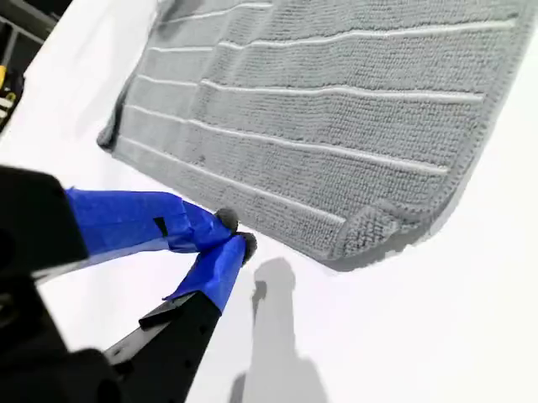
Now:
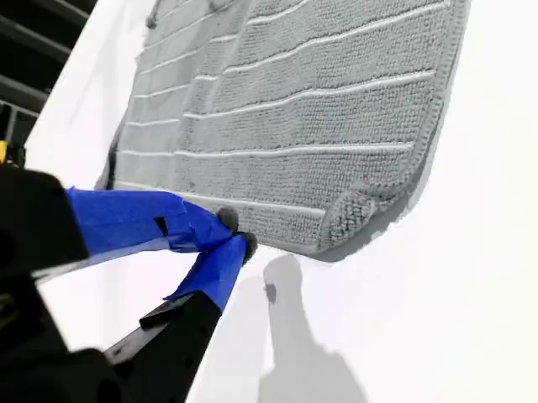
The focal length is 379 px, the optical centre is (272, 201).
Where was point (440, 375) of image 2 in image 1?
out of view
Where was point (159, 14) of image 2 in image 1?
out of view
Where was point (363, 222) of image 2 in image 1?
[381, 241]
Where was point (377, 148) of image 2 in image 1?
[407, 165]
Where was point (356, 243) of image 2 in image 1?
[368, 257]
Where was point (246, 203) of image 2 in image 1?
[258, 191]
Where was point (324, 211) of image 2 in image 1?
[340, 220]
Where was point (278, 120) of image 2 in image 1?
[304, 110]
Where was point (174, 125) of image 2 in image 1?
[190, 89]
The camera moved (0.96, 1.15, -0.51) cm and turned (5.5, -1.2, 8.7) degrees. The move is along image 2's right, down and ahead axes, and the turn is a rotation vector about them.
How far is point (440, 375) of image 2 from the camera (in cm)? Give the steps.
Match in image 1: out of view, so can't triangulate
Depth ≈ 10.1 cm
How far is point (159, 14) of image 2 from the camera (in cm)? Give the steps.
Match in image 1: out of view, so can't triangulate
Depth ≈ 32.4 cm
